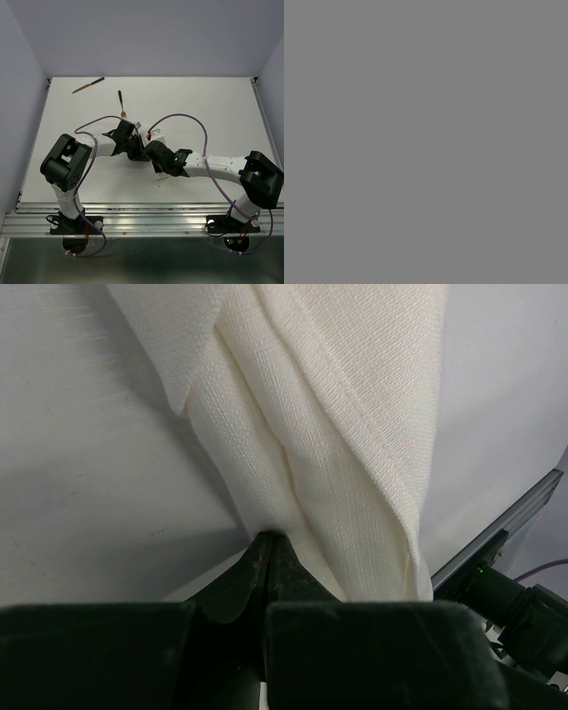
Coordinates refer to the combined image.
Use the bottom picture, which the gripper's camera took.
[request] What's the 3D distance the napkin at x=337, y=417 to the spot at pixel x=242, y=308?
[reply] approximately 38 millimeters
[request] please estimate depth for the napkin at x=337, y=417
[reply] approximately 101 millimeters
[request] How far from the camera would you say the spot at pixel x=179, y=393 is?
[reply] approximately 91 millimeters
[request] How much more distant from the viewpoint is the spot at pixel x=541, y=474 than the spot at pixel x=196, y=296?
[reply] approximately 434 millimeters
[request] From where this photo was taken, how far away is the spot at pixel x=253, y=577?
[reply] approximately 94 millimeters
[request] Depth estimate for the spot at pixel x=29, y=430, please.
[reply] approximately 81 millimeters
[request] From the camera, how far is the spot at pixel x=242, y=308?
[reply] approximately 85 millimeters
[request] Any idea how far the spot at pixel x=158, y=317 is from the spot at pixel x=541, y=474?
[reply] approximately 594 millimeters
